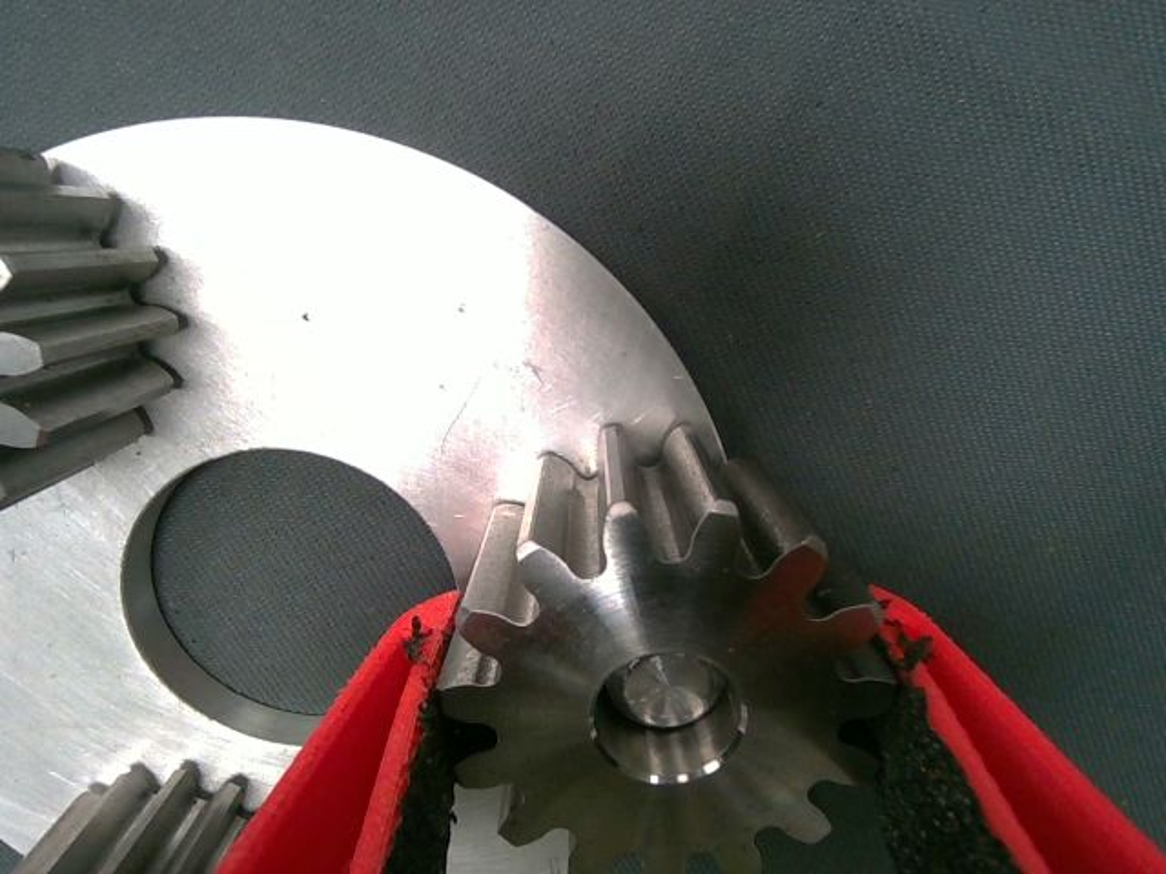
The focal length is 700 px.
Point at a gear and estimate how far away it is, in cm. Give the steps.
Pixel: (662, 665)
Edge pixels: (464, 605), (866, 715)
Apparent size = √((866 − 464)² + (715 − 605)²) = 417 px
True size ≈ 4.5 cm
Depth = focal length × true size ÷ apparent size = 700 × 4.5 ÷ 417 = 7.6 cm
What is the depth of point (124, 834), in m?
0.103
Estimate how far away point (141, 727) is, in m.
0.112
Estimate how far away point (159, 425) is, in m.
0.098
